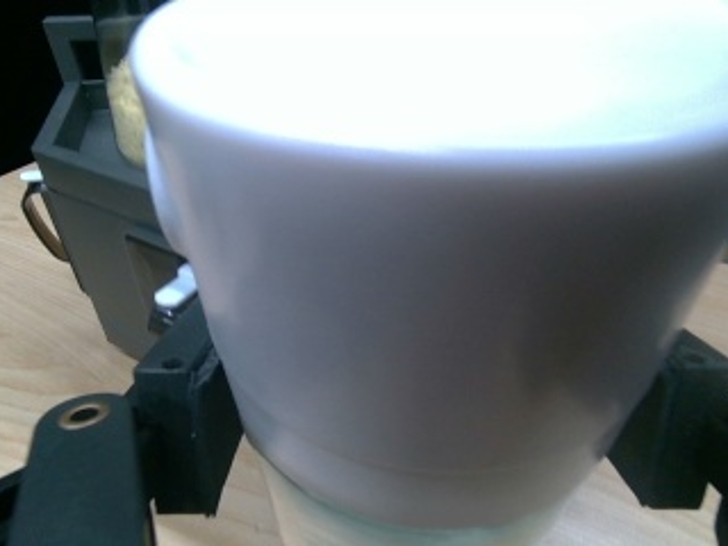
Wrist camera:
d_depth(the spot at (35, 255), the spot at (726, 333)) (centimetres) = 4.6
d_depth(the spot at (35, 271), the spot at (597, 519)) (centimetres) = 12.1
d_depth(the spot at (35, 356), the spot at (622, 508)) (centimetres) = 5.8
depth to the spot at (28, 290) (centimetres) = 32.2
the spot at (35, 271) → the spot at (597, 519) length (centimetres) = 36.7
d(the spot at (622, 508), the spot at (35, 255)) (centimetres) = 39.3
